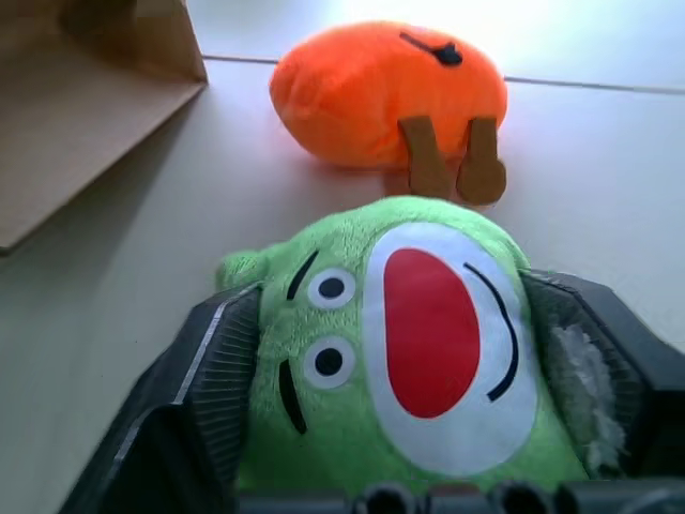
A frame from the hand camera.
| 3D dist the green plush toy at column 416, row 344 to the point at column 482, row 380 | 1.3 cm. |
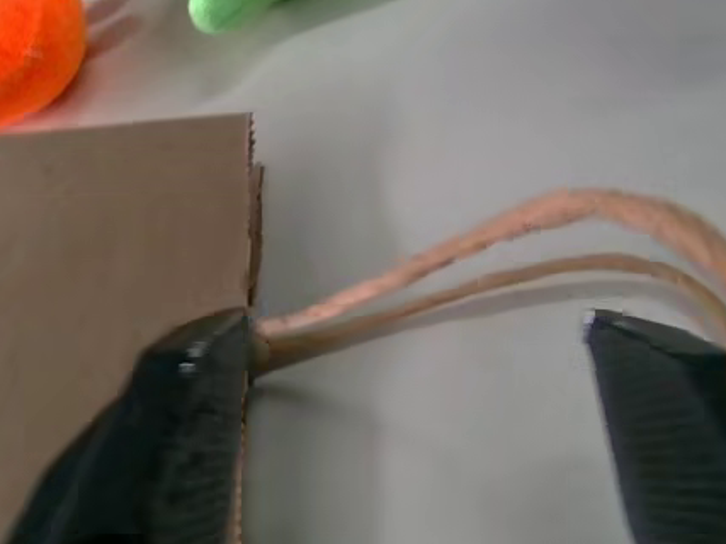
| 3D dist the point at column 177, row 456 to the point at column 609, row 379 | 5.9 cm. |
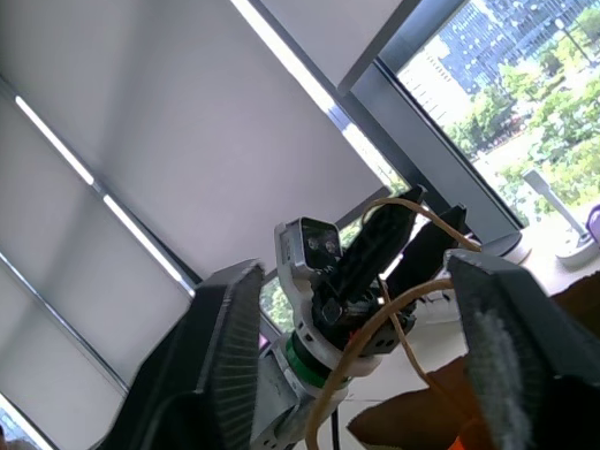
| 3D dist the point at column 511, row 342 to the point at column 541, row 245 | 69.1 cm. |
